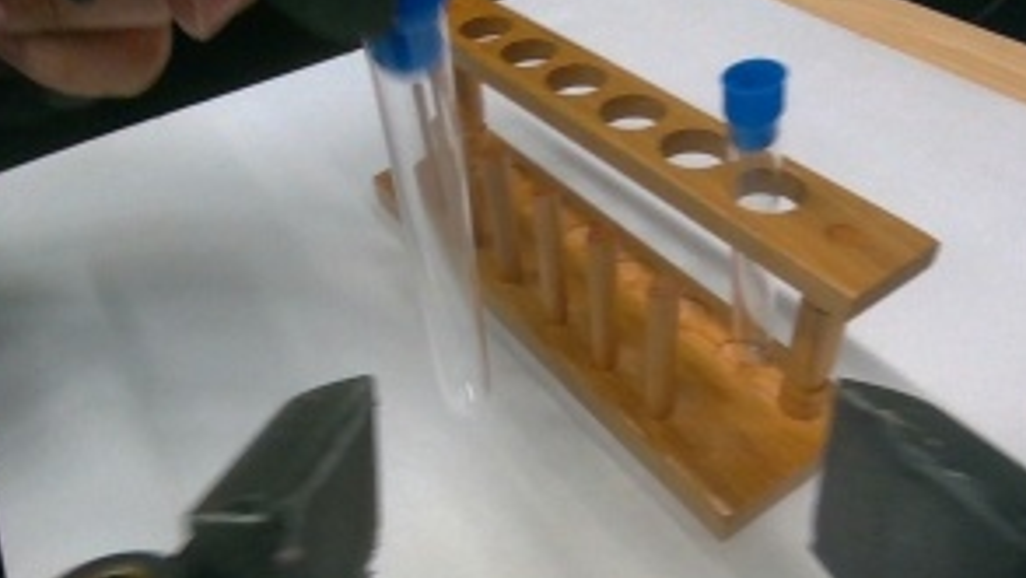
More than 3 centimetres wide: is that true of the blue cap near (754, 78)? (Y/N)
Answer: N
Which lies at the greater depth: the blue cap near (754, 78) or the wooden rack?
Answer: wooden rack
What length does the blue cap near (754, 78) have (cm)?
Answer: 2.1
